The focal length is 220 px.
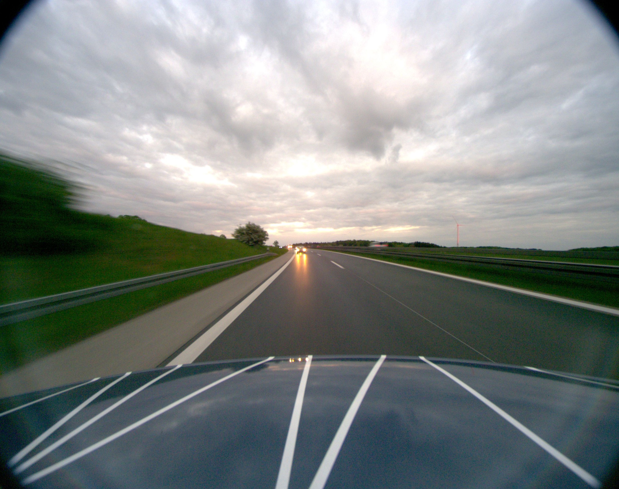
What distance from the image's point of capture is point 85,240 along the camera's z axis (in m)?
9.46

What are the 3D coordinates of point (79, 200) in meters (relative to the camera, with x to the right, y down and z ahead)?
(-11.15, -2.22, 10.47)

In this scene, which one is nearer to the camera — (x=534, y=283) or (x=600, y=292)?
(x=600, y=292)

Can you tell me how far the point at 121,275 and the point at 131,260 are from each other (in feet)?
8.84

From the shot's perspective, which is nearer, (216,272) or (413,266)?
(216,272)

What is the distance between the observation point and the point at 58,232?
8.41 metres

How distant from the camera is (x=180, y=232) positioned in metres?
21.2

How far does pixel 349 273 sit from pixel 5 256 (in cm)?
1283

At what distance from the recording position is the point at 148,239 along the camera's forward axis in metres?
15.1

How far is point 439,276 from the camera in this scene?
1010 centimetres

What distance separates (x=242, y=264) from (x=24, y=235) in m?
8.74

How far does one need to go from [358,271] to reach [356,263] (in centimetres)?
465

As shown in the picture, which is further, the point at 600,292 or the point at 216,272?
the point at 216,272

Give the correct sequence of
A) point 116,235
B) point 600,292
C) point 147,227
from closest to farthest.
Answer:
point 600,292 < point 116,235 < point 147,227

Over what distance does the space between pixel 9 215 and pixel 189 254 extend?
9354 mm

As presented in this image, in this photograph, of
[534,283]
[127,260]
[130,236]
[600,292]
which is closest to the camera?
[600,292]

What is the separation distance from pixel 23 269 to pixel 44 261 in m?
0.63

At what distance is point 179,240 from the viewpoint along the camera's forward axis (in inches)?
725

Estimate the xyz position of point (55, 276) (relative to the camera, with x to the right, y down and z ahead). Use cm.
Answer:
(-839, 97, 716)

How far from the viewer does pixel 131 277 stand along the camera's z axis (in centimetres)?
911

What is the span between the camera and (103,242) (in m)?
10.3

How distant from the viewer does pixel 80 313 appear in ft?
13.5

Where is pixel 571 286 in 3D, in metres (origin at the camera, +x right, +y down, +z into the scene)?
(7.72, 1.18, 6.44)
